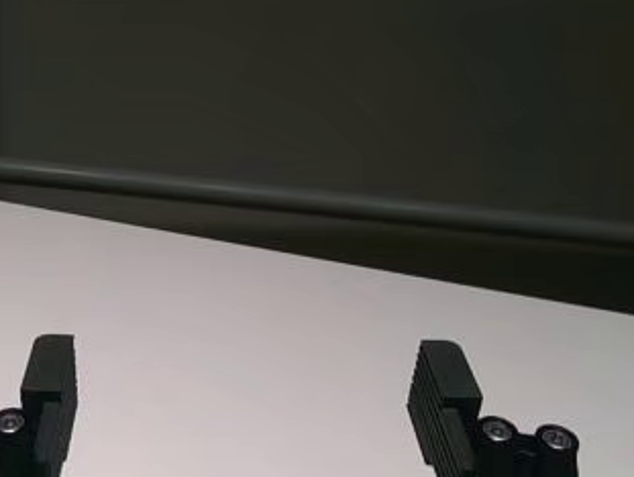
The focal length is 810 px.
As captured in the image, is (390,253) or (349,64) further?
(390,253)

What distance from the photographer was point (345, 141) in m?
0.931

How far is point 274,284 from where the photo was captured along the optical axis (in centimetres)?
41.7

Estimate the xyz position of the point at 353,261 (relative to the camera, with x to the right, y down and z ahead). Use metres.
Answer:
(0.042, 0.029, 0.999)

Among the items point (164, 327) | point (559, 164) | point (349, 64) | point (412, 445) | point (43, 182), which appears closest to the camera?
point (412, 445)

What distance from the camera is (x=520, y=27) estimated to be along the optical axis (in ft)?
2.860

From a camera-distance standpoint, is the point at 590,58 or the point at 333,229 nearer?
the point at 590,58

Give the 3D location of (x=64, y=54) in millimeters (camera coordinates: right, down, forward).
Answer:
(-279, -205, 864)

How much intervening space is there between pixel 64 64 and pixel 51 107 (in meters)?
0.055

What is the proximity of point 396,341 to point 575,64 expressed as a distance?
23.57 inches

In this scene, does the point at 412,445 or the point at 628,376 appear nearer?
the point at 412,445

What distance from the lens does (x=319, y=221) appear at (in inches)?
37.55

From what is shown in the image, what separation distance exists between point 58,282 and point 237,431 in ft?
0.425

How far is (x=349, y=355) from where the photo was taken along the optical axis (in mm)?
378

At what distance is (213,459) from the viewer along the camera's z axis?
1.008 ft

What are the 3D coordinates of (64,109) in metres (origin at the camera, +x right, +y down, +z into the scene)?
(-0.290, -0.149, 0.897)

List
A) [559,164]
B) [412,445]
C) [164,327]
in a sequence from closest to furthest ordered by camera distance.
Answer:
[412,445] → [164,327] → [559,164]

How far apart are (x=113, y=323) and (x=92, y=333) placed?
13 millimetres

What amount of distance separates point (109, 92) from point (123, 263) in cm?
52.8

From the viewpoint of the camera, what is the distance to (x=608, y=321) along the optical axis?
43.7cm

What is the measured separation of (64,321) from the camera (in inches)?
14.25

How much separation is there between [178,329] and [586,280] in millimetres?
755

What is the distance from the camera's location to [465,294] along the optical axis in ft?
1.439
